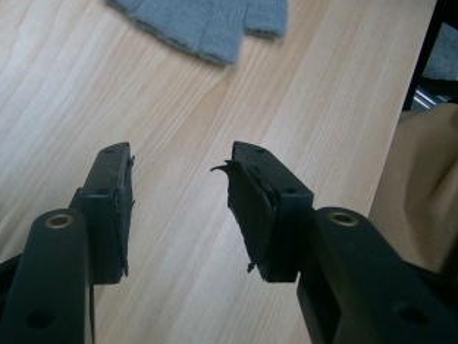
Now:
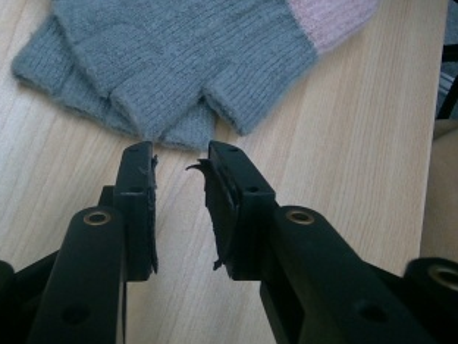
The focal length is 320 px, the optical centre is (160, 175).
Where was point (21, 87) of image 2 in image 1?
[108, 5]
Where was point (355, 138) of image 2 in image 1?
[344, 84]
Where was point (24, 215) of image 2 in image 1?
[100, 85]
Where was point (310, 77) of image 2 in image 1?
[315, 36]
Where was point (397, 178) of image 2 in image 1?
[372, 118]
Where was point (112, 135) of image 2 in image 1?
[165, 48]
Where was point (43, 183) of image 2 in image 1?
[115, 68]
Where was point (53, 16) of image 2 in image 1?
out of view
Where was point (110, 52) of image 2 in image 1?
out of view
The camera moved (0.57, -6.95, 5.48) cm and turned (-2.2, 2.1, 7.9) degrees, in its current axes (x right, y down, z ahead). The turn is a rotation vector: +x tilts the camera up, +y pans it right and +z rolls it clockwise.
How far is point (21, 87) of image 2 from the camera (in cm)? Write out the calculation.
Match in image 1: (108, 5)
Lens distortion: small
Without the rotation = (108, 5) rotated by (2.2, -2.1, -7.9) degrees = (70, -3)
Parallax in y = -3 - 87 = -90 px
Pixels from centre = -3 - 175 = -178 px
Depth = (focal length * move down - pixels from centre * move ahead) / parallax = (320 * (-6.95) - (-178) * 5.48) / (-90) = (-2224 - (-975.44)) / (-90) = -1248.56 / (-90) = 13.9 cm
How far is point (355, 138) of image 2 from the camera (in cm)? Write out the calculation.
Match in image 1: (344, 84)
Lens distortion: small
Without the rotation = (344, 84) rotated by (2.2, -2.1, -7.9) degrees = (316, 49)
Parallax in y = 49 - 138 = -89 px
Pixels from centre = 49 - 175 = -126 px
Depth = (focal length * move down - pixels from centre * move ahead) / parallax = (320 * (-6.95) - (-126) * 5.48) / (-89) = (-2224 - (-690.48)) / (-89) = -1533.52 / (-89) = 17.2 cm
